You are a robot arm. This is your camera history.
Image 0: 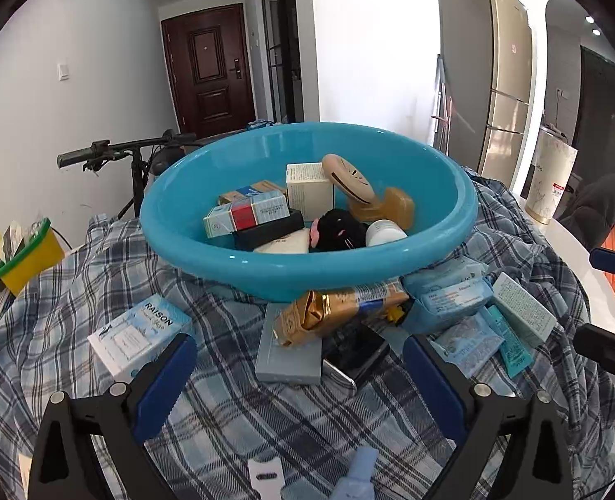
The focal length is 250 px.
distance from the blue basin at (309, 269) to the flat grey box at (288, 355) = 8 cm
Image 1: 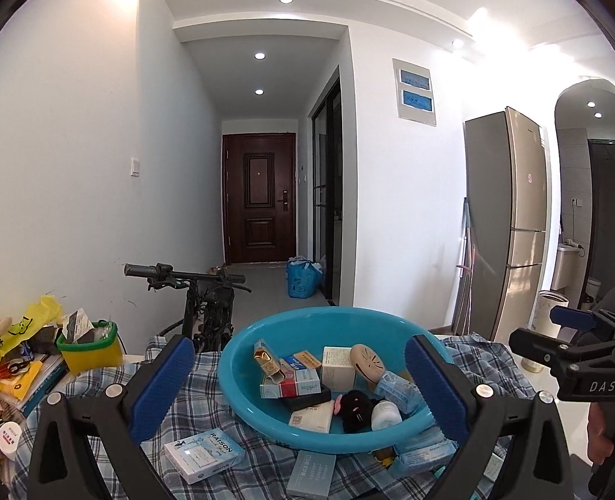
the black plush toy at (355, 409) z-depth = 30 cm
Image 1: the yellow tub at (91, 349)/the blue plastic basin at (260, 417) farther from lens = the yellow tub
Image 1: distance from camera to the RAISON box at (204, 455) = 20 cm
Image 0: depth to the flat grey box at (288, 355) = 17 cm
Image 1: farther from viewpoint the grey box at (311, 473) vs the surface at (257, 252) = the surface at (257, 252)
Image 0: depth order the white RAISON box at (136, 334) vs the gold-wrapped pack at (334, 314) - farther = the white RAISON box
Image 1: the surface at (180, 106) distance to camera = 165 cm
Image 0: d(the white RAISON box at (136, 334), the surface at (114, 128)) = 171 cm
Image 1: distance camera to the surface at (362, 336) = 48 cm
